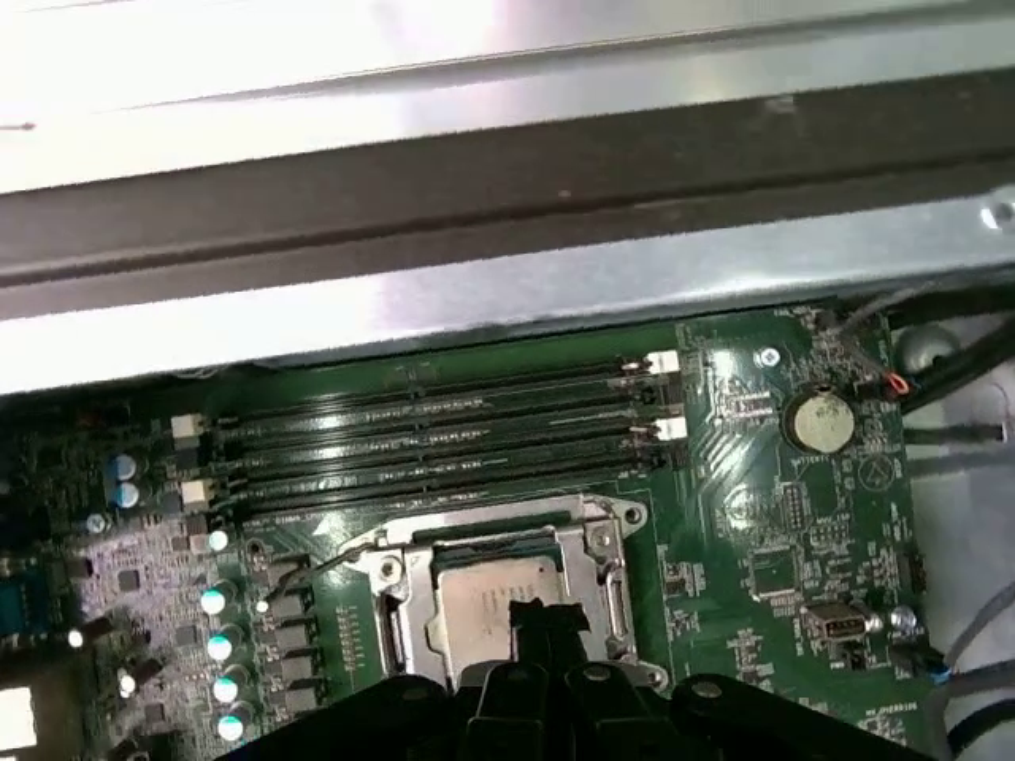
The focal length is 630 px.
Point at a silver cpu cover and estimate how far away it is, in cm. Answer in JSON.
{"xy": [446, 571], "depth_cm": 20.1}
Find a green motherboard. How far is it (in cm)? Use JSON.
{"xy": [175, 492], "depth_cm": 20.6}
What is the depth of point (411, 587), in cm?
20.1
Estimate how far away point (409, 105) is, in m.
0.226
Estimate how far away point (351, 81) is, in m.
0.224
